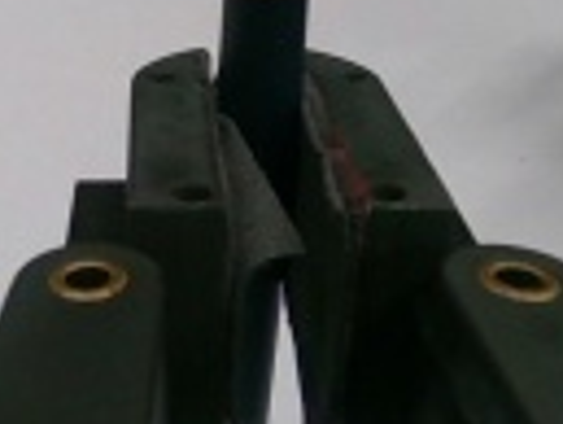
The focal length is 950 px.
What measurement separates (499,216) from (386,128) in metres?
0.293

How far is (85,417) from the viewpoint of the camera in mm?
59

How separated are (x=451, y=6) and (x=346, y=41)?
2.90 inches

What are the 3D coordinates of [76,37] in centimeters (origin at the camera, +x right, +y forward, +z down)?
(-9.0, 40.4, -7.6)

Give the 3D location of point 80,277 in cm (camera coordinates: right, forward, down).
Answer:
(-1.6, 7.3, 0.5)

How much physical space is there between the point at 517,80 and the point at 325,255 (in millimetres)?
384

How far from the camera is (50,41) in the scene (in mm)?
398

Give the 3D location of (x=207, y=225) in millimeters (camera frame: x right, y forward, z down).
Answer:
(-6, 78, 1)

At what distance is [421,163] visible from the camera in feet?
0.288

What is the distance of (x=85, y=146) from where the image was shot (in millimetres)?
354

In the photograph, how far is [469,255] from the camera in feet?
0.257

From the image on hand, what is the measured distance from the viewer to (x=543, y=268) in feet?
0.254

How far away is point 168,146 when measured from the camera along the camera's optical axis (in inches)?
3.41

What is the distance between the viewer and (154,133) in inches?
3.49

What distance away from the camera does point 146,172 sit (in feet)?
0.269
